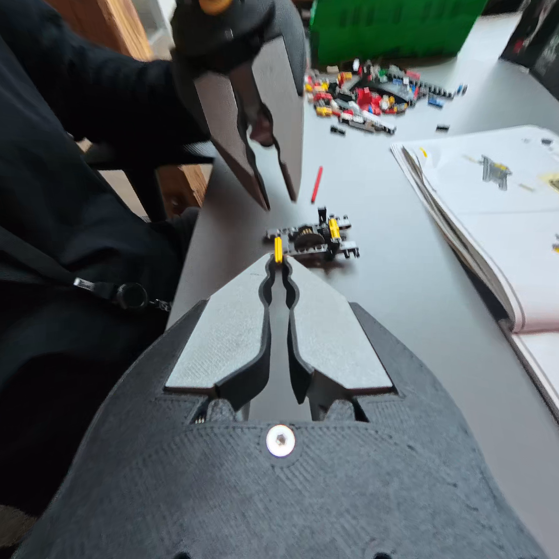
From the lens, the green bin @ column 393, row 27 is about 42 cm away.
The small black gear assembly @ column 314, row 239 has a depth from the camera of 22 cm.
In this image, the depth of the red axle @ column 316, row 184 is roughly 28 cm.
